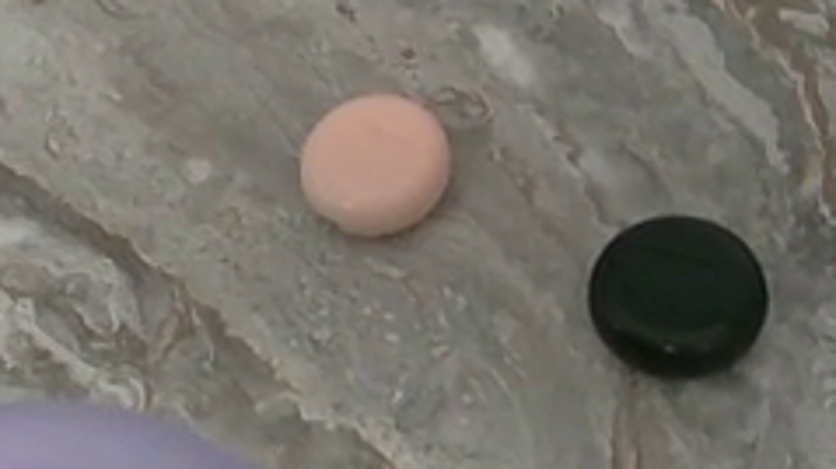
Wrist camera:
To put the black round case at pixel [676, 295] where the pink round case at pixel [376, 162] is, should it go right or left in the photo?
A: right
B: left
B: left
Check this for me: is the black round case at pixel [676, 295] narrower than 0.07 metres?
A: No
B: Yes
B: Yes
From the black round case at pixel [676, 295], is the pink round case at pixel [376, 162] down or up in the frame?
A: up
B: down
A: up
